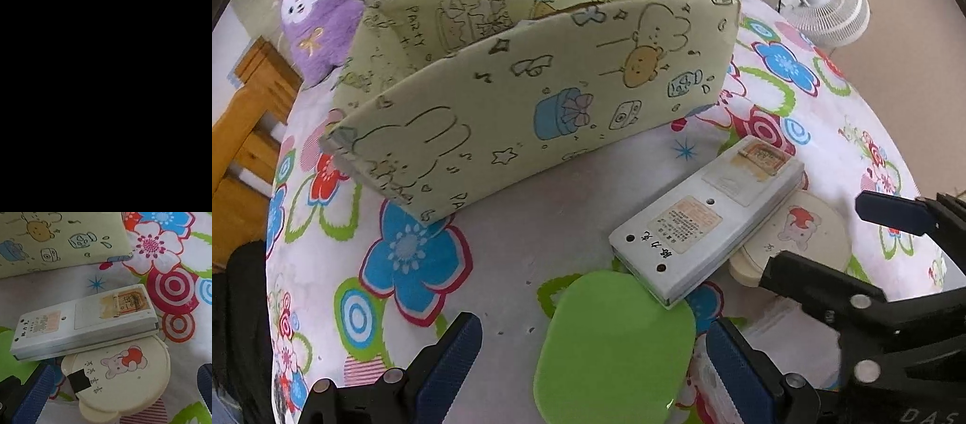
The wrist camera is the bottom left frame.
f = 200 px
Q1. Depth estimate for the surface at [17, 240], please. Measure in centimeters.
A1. Looks like 14.8 centimeters.

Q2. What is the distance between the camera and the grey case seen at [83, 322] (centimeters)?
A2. That's 14.5 centimeters.

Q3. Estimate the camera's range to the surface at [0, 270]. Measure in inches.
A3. The camera is 7.5 inches from the surface at [0, 270].

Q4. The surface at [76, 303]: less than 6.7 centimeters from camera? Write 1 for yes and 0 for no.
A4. 0

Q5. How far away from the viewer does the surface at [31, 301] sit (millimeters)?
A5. Depth: 195 millimeters.

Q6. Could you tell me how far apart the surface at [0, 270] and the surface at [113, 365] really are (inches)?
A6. Straight line: 6.3 inches.

